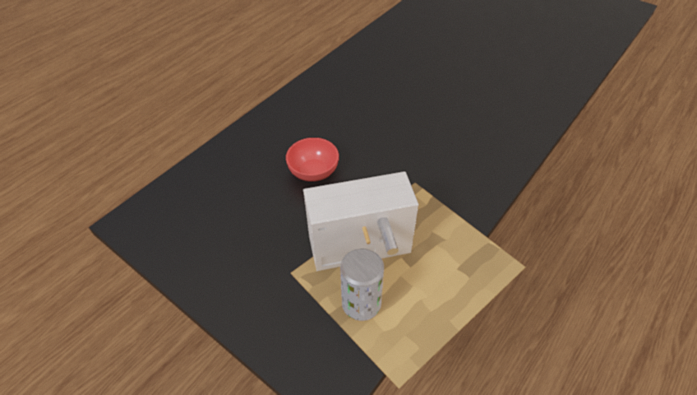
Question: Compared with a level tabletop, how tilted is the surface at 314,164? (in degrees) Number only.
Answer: 0

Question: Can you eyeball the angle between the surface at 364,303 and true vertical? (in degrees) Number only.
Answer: 0

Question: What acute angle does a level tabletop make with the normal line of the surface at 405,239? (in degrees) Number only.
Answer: 0

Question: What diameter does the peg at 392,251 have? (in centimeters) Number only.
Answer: 1.9

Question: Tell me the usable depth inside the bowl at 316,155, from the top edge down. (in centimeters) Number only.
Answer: 3.8

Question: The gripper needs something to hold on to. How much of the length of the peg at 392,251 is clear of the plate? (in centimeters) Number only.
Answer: 6.2

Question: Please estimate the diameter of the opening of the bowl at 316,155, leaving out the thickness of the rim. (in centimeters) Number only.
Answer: 10.2

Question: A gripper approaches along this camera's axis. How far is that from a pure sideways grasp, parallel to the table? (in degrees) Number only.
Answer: 50

